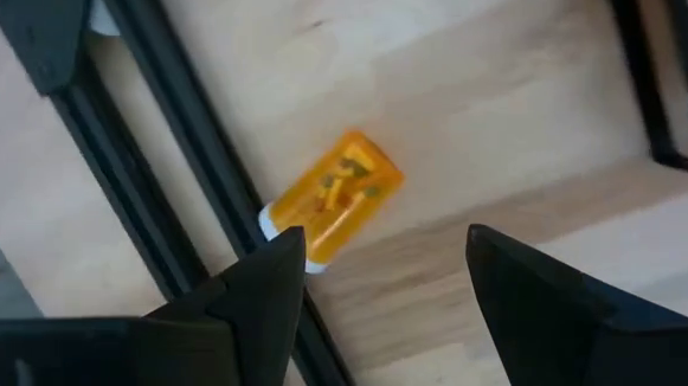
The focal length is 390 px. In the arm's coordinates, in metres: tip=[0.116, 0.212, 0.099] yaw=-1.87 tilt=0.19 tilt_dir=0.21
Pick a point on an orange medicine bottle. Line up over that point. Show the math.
Orange medicine bottle: pixel (342, 190)
Going straight down, the gripper lands at: (387, 178)
Offset right in the image ~ -0.024 m
Offset up in the image ~ -0.005 m
Image right, in the arm's axes = (cos(yaw), sin(yaw)) = (cos(-1.87), sin(-1.87)) = (-0.295, -0.956)
Image up, in the arm's axes = (-sin(yaw), cos(yaw)) = (0.956, -0.295)
Move = offset right * image right + offset up * image up = -0.024 * (-0.295, -0.956) + (-0.005) * (0.956, -0.295) = (0.002, 0.024) m
Goal = tip + move = (0.116, 0.212) + (0.002, 0.024) = (0.118, 0.236) m
Distance to move = sqrt(0.002**2 + 0.024**2) = 0.024 m
Lined up already (within 0.02 m)? 0.024 >= 0.02, so no
